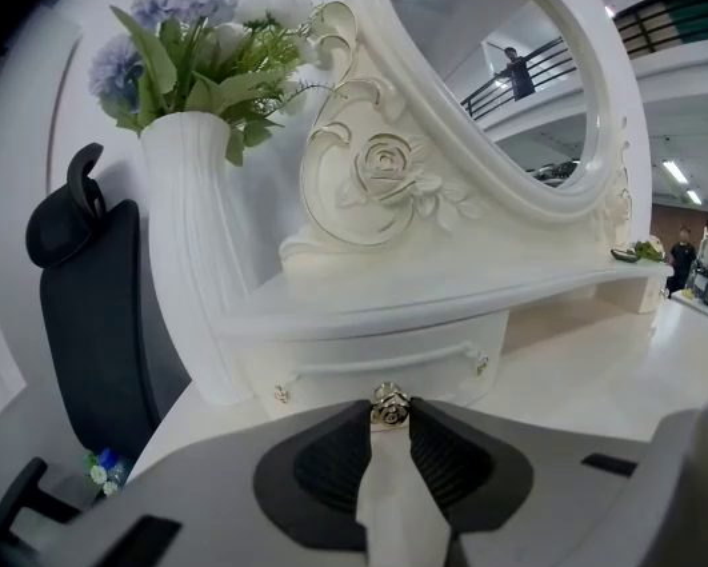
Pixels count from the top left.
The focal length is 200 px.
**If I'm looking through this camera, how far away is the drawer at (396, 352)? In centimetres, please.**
11.1

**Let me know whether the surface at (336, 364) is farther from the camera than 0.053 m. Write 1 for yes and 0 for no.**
1

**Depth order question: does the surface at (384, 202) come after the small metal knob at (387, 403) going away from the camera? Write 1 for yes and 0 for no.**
1

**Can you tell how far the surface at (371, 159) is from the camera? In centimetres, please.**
18.2

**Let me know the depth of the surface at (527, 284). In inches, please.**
3.9

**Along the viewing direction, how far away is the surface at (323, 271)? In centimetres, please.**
21.6

